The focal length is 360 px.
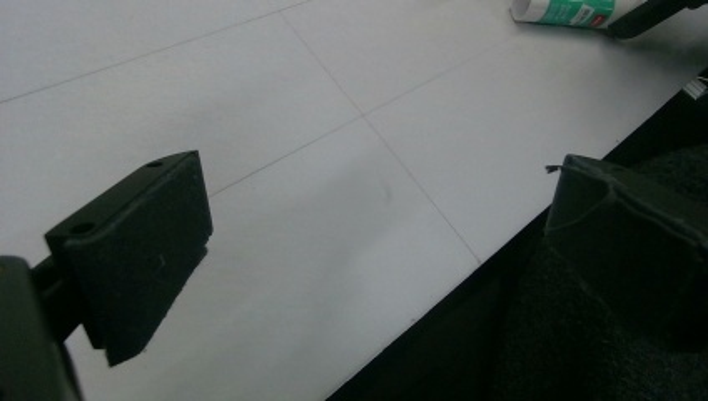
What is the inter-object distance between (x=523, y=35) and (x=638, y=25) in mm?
89

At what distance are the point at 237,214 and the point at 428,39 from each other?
17.8cm

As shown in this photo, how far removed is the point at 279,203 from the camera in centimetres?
18.3

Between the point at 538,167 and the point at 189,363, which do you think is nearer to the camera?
the point at 189,363

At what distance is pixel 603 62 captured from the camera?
284 millimetres

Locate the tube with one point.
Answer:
(573,12)

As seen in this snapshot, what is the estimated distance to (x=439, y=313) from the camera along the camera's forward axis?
190 millimetres

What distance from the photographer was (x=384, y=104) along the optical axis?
222 mm

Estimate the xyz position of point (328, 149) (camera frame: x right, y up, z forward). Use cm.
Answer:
(-1.4, 2.8, 20.1)

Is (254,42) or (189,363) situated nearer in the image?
(189,363)

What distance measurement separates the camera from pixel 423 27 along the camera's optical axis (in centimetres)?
25.5

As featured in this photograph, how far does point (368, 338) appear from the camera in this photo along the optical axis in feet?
0.549

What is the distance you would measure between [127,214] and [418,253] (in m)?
0.147

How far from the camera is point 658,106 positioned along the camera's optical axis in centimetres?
27.8

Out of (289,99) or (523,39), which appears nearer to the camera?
(289,99)

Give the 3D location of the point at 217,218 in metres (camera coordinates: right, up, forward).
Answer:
(-0.065, -0.008, 0.174)

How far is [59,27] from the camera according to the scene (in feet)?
0.639

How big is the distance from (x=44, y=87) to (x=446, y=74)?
228mm
